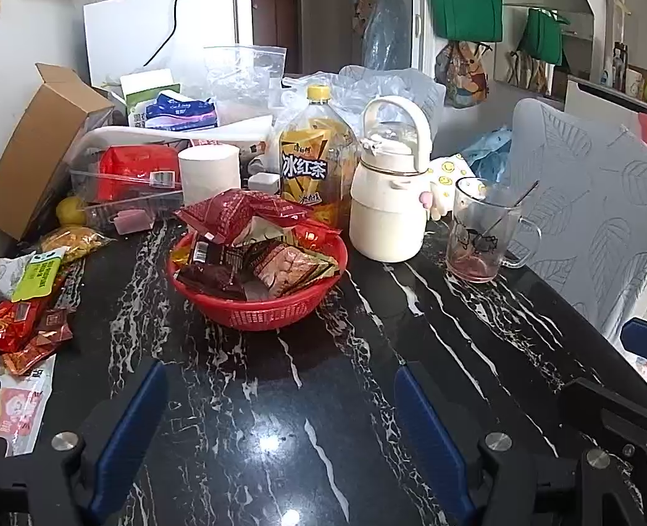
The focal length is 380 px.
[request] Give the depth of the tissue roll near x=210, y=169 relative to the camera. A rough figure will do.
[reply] 42 cm
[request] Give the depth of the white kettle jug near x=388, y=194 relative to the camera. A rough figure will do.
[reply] 41 cm
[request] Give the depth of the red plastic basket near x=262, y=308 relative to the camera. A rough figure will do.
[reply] 31 cm
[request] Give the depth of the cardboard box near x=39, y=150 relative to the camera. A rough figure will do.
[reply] 40 cm
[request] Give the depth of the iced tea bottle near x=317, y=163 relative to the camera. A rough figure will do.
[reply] 47 cm
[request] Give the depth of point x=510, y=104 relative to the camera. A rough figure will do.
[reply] 199 cm
